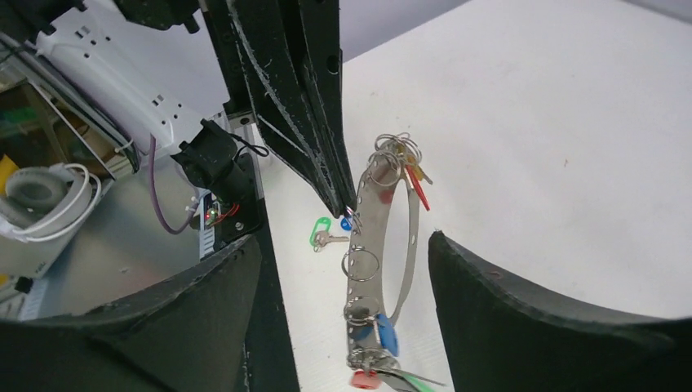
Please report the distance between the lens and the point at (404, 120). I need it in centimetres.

59.9 centimetres

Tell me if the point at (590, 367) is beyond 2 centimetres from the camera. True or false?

true

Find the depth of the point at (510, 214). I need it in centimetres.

42.9 centimetres

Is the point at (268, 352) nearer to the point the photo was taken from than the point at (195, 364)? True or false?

false

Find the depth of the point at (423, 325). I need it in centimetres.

38.3 centimetres

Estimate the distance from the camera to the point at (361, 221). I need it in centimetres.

20.6 centimetres

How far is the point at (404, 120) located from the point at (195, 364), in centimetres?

55.9 centimetres

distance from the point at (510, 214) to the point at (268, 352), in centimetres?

33.9 centimetres

